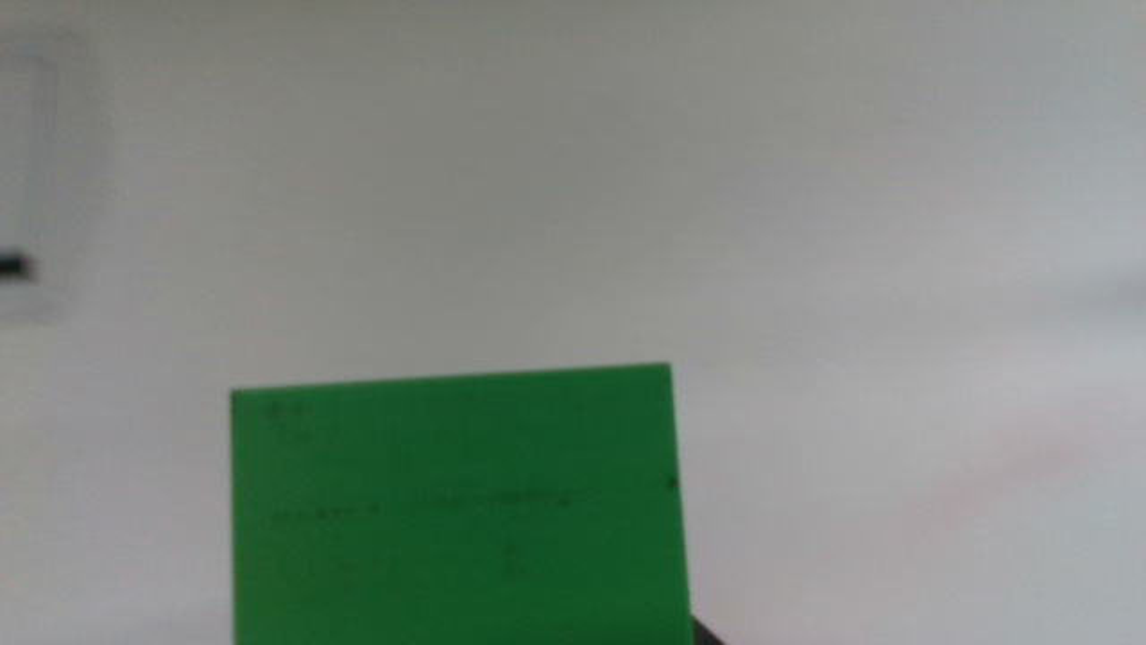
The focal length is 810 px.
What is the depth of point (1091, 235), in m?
0.314
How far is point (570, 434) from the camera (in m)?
0.094
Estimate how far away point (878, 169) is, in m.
0.322
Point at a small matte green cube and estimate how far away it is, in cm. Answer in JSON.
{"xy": [455, 511], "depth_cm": 9.3}
